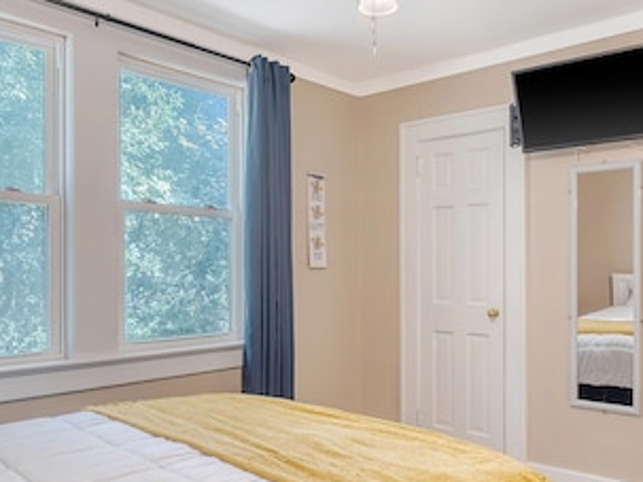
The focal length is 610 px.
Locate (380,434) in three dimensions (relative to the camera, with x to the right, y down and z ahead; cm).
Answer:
(20, 62, 192)

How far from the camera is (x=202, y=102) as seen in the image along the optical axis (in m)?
3.50

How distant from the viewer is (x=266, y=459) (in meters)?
1.70

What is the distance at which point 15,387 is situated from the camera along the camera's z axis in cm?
267

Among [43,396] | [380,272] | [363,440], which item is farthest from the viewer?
[380,272]

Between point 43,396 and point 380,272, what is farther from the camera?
point 380,272

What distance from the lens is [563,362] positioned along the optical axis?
10.6ft

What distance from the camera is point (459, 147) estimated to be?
3720 mm

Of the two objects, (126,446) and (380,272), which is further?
(380,272)

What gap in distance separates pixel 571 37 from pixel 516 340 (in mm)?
1710

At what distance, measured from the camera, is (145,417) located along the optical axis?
223cm

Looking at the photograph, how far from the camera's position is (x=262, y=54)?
3662mm

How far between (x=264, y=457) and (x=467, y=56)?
280cm

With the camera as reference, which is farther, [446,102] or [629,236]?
[446,102]

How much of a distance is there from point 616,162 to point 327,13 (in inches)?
65.8

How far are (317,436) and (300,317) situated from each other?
1956mm

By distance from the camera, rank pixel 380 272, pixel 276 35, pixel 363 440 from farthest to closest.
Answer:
pixel 380 272 > pixel 276 35 > pixel 363 440

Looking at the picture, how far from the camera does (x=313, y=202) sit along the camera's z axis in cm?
393

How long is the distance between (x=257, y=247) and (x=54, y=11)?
144 cm

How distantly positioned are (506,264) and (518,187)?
0.45 metres

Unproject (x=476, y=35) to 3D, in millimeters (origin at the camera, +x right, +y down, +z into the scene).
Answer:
(870, -1135, 3335)

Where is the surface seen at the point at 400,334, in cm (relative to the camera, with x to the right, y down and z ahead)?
(54, 62, 398)

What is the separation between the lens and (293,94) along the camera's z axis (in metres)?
3.87
